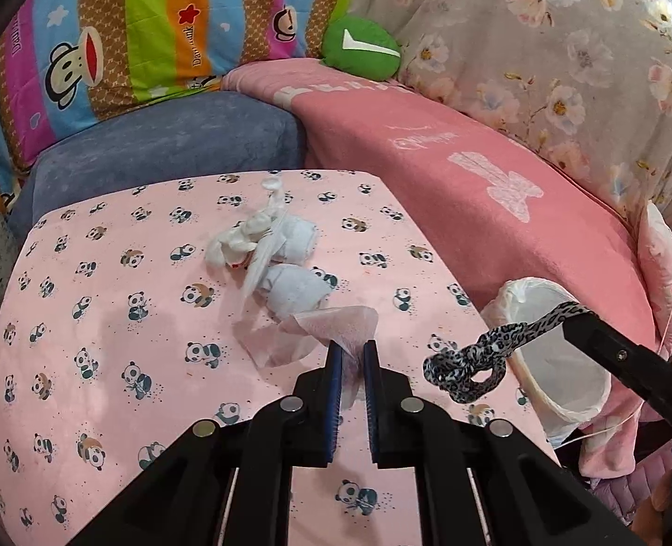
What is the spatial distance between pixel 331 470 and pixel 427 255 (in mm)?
293

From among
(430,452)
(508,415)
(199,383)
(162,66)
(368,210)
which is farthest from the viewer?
(162,66)

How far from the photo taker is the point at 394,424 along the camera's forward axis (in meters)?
0.07

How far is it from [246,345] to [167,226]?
0.659 feet

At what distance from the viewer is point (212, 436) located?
2.46 inches

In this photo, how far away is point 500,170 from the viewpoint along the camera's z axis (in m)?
0.58

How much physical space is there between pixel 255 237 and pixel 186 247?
0.388ft

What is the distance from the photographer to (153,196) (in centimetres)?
36.3

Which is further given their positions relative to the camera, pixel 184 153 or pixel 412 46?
pixel 412 46

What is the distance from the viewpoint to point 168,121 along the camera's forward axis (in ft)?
1.89

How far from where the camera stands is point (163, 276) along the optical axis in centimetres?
27.9

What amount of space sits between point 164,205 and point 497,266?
1.830 feet

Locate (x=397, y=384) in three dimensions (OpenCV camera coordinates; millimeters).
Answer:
(19, 35, 85)

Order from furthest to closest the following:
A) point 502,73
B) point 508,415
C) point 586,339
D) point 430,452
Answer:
1. point 502,73
2. point 508,415
3. point 586,339
4. point 430,452

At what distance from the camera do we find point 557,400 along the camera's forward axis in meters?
0.36

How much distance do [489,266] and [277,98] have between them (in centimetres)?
68.4

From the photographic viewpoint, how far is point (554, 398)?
37.3 centimetres

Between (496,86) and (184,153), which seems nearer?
(184,153)

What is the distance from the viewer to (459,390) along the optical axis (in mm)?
150

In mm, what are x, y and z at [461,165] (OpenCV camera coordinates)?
(253, -221, 519)

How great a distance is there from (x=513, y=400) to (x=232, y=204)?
42.9 cm

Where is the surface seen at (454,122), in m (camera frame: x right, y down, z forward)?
(0.369, -0.482, 0.772)

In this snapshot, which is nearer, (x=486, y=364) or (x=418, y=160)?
(x=486, y=364)
